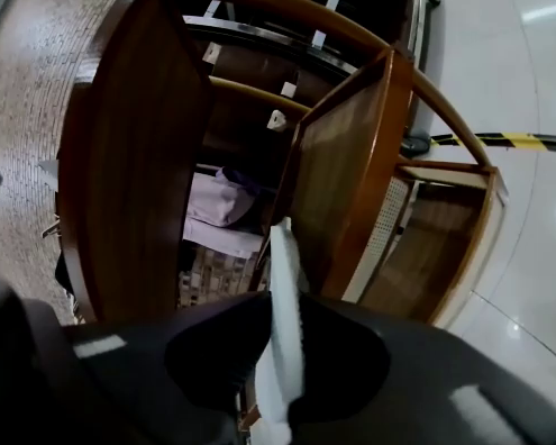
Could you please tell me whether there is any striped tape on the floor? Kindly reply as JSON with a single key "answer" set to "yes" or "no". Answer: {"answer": "yes"}
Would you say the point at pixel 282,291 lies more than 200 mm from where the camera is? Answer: Nope.
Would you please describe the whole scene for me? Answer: The view appears turned on its side and shows brown wooden furniture with open compartments, some holding folded fabric and other items. Dark gripper jaws in the foreground are around a thin, pale object. Shiny, light-coloured floor tiles are visible on one side, and a textured, greyish surface is on the other.
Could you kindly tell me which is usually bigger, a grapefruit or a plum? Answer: A grapefruit is usually bigger than a plum.
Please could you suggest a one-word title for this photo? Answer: Furniture
